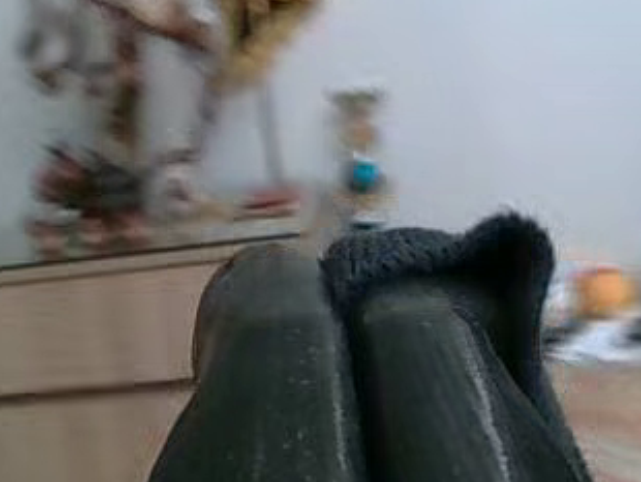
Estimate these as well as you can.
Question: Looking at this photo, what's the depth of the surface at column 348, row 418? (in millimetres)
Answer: about 66 mm

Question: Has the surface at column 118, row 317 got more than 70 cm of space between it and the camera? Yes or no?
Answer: yes

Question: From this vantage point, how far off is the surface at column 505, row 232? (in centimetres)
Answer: about 8.6 cm

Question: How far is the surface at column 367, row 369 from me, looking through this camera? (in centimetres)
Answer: about 7.2 cm

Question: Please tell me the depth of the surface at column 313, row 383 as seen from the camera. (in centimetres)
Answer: about 6.7 cm

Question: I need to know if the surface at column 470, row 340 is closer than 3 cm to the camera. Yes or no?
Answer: no

